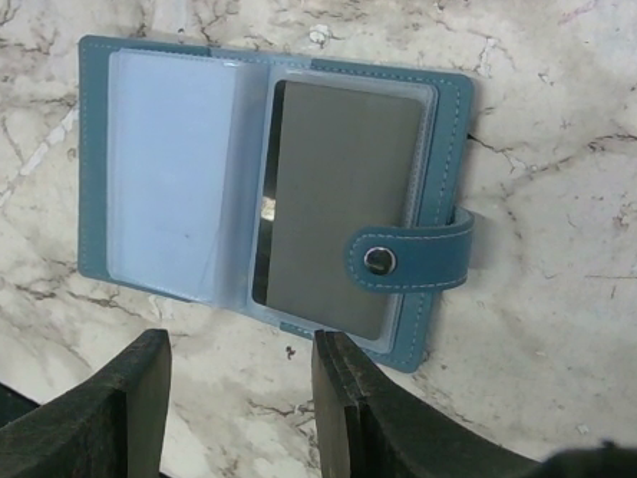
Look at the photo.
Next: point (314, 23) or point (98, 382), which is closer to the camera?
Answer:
point (98, 382)
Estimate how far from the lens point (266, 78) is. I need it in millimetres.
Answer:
226
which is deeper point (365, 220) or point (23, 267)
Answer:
point (23, 267)
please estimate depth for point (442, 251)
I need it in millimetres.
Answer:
194
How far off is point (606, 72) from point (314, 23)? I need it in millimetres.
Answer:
96
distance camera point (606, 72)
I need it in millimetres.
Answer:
188
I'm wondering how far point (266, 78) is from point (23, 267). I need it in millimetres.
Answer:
181
